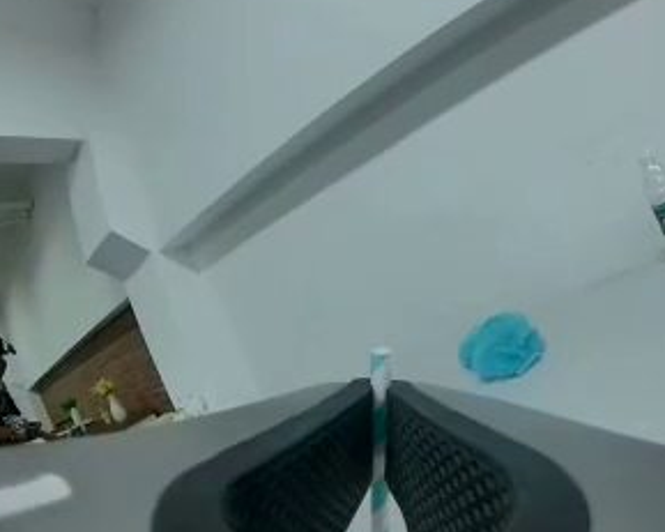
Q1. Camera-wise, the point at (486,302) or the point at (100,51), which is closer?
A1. the point at (486,302)

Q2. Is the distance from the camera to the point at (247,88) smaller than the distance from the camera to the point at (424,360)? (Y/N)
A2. N

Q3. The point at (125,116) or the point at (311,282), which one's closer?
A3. the point at (311,282)

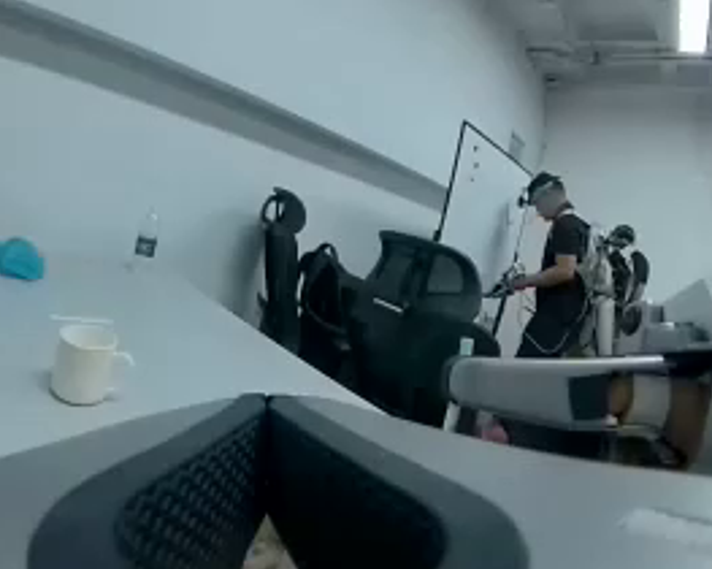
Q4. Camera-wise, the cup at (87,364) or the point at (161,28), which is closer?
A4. the cup at (87,364)

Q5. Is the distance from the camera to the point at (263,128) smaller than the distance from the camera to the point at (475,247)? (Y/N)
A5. Y

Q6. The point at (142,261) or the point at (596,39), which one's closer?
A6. the point at (142,261)

